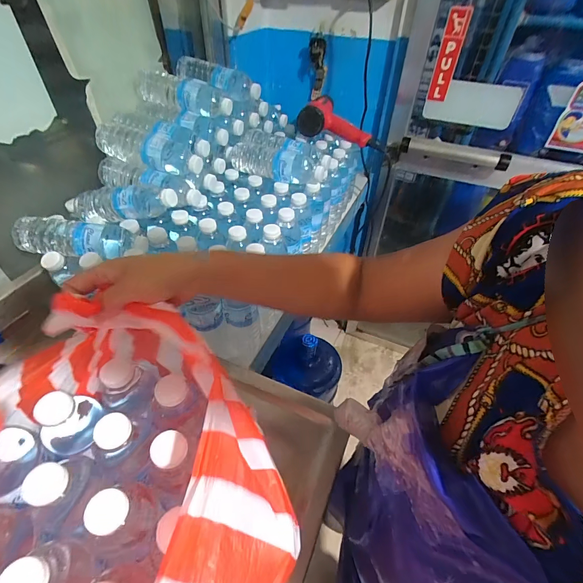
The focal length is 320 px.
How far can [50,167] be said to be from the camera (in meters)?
0.727

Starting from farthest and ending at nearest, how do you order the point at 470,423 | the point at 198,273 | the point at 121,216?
the point at 121,216
the point at 198,273
the point at 470,423

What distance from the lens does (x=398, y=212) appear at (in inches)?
80.70

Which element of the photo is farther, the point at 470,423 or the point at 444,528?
the point at 470,423

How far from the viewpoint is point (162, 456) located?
0.291m

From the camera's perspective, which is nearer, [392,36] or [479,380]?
[479,380]

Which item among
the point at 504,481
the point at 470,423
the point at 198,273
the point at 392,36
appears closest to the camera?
the point at 504,481

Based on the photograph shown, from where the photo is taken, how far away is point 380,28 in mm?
851

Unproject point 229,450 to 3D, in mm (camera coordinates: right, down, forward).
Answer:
(-48, 122, 249)

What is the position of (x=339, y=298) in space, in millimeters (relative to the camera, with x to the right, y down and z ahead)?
(58, 9, 397)

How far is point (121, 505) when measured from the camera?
270 millimetres

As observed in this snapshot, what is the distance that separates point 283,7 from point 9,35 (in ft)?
2.574

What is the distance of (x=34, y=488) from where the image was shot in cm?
27.3

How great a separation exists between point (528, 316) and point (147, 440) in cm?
38.8

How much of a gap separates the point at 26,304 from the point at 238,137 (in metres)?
0.541

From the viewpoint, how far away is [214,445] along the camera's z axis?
0.816ft

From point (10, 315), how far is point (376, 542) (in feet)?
2.119

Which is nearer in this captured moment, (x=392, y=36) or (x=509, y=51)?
(x=392, y=36)

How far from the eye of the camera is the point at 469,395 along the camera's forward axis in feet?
0.755

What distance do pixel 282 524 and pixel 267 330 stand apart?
0.421 metres

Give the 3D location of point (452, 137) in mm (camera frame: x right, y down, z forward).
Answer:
(759, -728, 1528)

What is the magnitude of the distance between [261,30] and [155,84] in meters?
0.494

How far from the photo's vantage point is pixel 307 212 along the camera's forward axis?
724 millimetres
